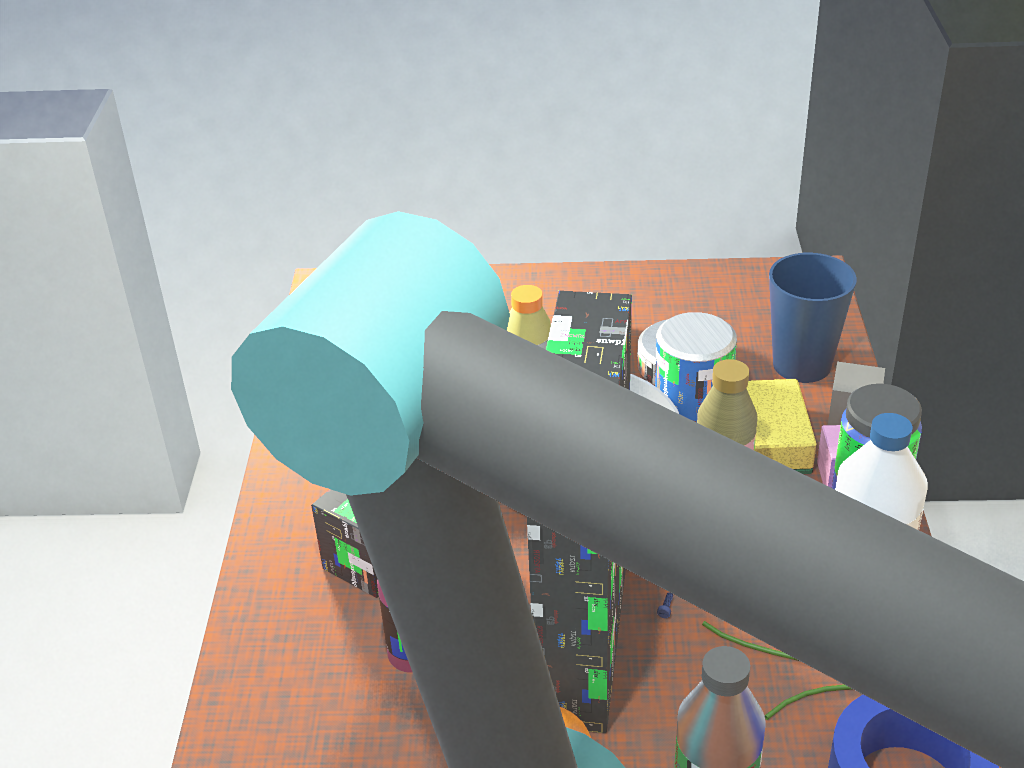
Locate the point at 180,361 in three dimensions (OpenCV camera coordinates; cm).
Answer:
(-64.3, -4.4, 264.3)

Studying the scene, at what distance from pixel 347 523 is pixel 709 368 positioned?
36.1cm

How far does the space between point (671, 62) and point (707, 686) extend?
292.2 centimetres

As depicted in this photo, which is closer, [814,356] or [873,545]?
[873,545]

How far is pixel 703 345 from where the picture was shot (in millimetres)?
1247

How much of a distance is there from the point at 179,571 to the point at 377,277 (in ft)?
5.537

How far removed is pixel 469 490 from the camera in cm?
67.5

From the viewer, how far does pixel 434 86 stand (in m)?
3.524

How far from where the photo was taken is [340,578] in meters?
1.186

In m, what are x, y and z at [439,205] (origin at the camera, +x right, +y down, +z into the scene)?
(-0.163, -0.401, 3.061)

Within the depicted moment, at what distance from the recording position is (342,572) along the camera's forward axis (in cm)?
117.8

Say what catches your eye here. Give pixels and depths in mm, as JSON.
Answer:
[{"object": "bottle", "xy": [721, 716], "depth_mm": 869}]

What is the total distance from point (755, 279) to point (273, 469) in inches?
22.83

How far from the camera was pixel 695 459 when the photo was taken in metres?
0.579

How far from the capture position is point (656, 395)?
1283mm

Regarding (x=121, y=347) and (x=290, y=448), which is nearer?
(x=290, y=448)

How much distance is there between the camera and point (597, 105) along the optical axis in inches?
134.13
